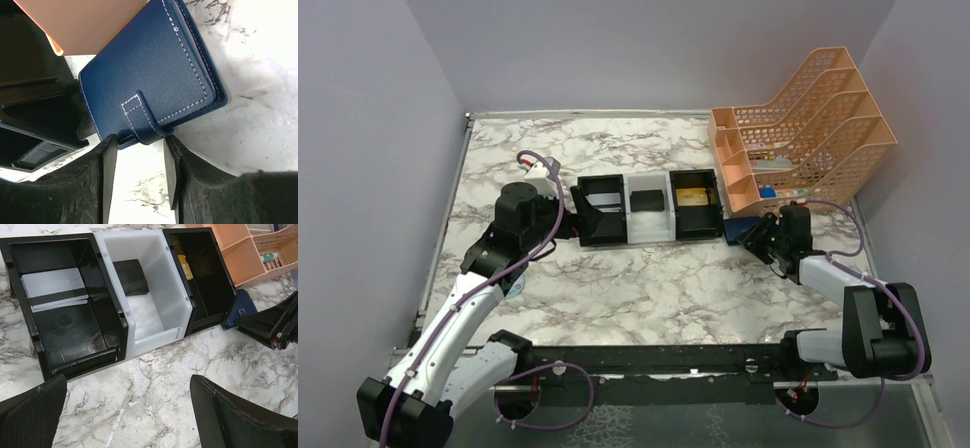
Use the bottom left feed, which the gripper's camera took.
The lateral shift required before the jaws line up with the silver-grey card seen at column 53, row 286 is 0.122 meters left.
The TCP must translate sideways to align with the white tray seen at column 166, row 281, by 0.056 meters right.
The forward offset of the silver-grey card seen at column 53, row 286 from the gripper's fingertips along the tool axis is 0.215 meters.
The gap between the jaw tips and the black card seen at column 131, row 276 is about 0.298 meters.
